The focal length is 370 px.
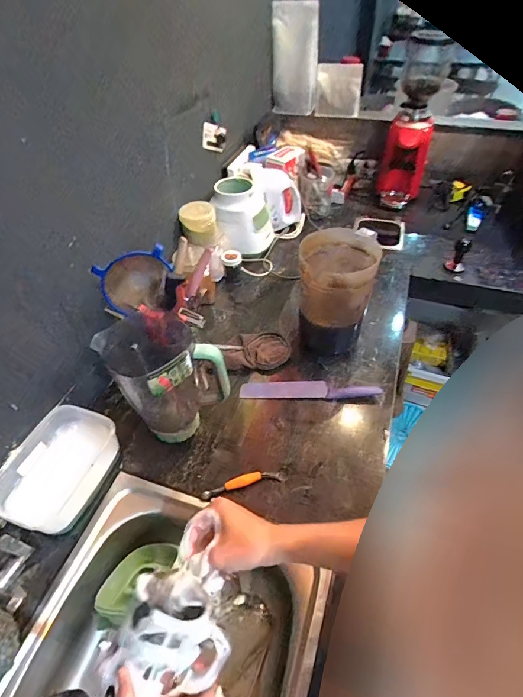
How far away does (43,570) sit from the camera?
1.933ft

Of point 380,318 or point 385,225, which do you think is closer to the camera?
point 380,318

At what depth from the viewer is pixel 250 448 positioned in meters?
0.705

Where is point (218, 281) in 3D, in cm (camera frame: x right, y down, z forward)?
(-12.3, -19.0, 105.8)

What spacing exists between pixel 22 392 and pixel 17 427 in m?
0.062

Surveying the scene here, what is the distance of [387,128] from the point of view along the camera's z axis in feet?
4.306

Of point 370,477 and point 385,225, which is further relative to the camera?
point 385,225

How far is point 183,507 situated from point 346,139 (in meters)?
1.338

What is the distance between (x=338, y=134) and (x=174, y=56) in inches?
28.49

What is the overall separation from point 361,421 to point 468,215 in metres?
0.963

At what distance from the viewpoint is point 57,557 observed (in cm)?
60.7

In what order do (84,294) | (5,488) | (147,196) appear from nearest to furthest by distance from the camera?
(5,488)
(84,294)
(147,196)

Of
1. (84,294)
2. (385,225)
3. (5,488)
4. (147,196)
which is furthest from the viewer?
(385,225)

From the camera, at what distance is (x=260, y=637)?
1.924 ft

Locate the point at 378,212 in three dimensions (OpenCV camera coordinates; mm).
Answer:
(424, -492, 1348)

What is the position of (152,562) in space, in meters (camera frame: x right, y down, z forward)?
(-0.191, 0.375, 0.654)

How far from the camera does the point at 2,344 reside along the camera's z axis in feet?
1.875

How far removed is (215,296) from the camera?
39.36 inches

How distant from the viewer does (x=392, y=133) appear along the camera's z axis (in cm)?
123.1

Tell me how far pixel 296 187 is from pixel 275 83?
16.79 inches

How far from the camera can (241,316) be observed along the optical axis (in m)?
0.997

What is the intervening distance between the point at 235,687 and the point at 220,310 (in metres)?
0.745

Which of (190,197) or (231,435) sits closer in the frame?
(231,435)
